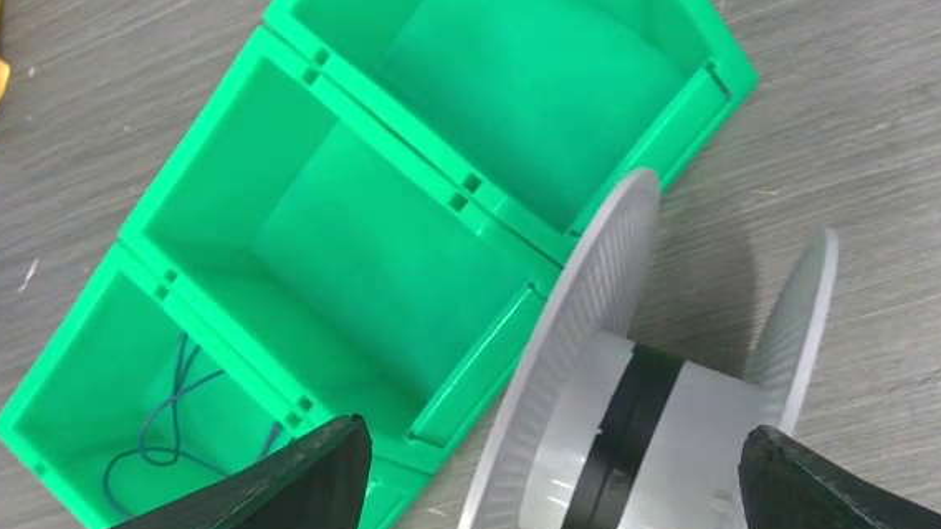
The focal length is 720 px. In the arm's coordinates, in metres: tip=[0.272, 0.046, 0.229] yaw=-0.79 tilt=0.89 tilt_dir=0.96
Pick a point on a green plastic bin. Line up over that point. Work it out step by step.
Green plastic bin: pixel (546, 60)
Where the gripper would land: (607, 408)
Gap right in the image: about -0.052 m
Gap up in the image: about 0.166 m
Image right, in the arm's axes = (cos(yaw), sin(yaw)) = (cos(-0.79), sin(-0.79)) = (0.704, -0.710)
Image up, in the arm's axes = (-sin(yaw), cos(yaw)) = (0.710, 0.704)
Move = gap right * image right + gap up * image up = -0.052 * (0.704, -0.710) + 0.166 * (0.710, 0.704) = (0.081, 0.154) m
New position = tip + move = (0.272, 0.046) + (0.081, 0.154) = (0.353, 0.200) m
Length of the move = sqrt(0.081^2 + 0.154^2) = 0.174 m
Lined up before moving (within 0.02 m)? 0.174 >= 0.02, so no
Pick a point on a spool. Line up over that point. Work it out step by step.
Spool: pixel (606, 481)
Where the gripper would land: (607, 408)
Gap right in the image: about 0.000 m
Gap up in the image: about -0.023 m
Image right, in the arm's axes = (cos(yaw), sin(yaw)) = (cos(-0.79), sin(-0.79)) = (0.704, -0.710)
Image up, in the arm's axes = (-sin(yaw), cos(yaw)) = (0.710, 0.704)
Move = gap right * image right + gap up * image up = 0.000 * (0.704, -0.710) + (-0.023) * (0.710, 0.704) = (-0.016, -0.016) m
New position = tip + move = (0.272, 0.046) + (-0.016, -0.016) = (0.256, 0.030) m
Length of the move = sqrt((-0.016)^2 + (-0.016)^2) = 0.023 m
Lined up before moving (within 0.02 m)? 0.023 >= 0.02, so no
